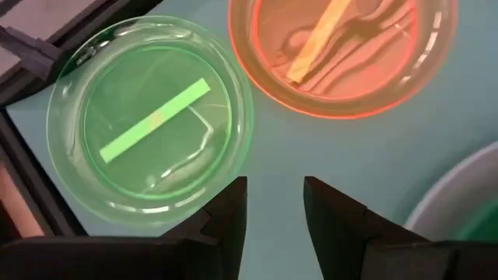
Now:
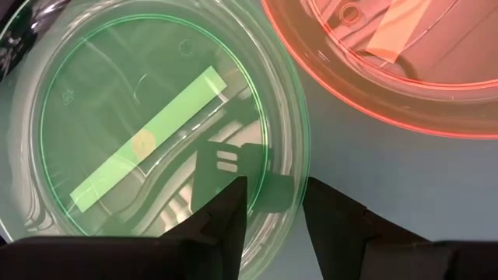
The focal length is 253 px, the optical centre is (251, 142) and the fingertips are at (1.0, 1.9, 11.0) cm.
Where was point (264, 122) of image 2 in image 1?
[230, 109]
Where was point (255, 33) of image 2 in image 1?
[230, 65]
